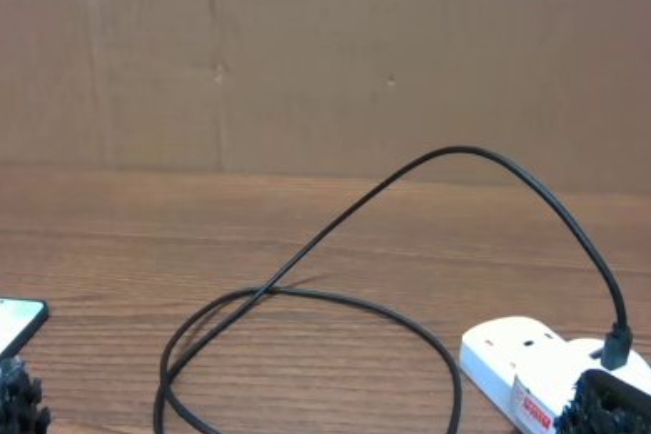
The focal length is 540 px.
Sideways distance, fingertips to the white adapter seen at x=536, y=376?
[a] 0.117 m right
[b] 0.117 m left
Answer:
[a] 0.117 m right
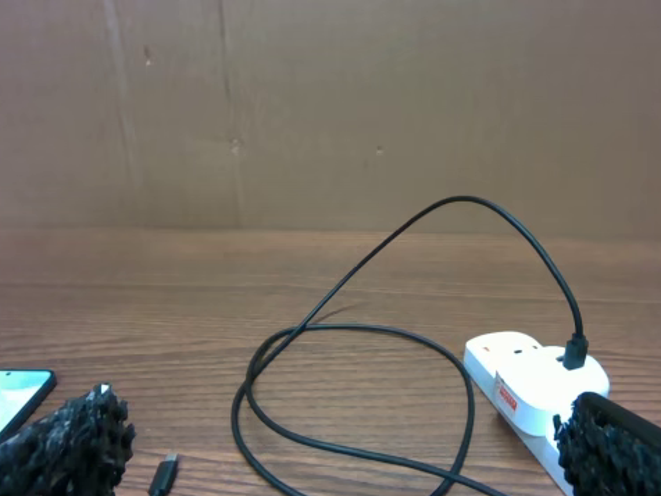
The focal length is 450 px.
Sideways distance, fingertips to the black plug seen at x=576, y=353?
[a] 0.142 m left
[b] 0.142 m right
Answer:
[b] 0.142 m right
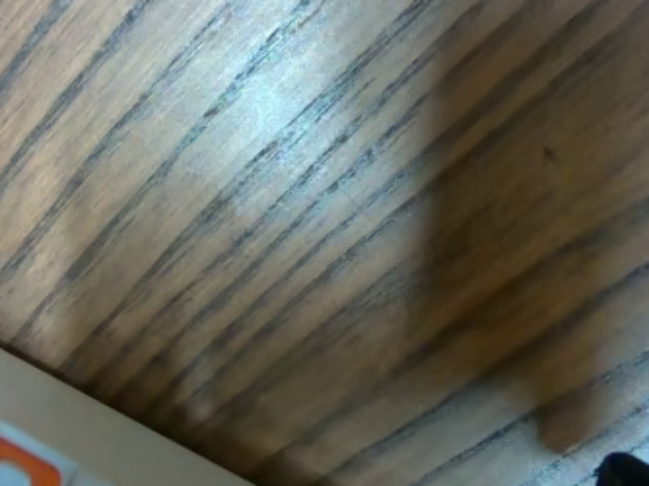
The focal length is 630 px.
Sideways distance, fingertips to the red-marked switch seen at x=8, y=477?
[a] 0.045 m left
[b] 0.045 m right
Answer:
[a] 0.045 m left
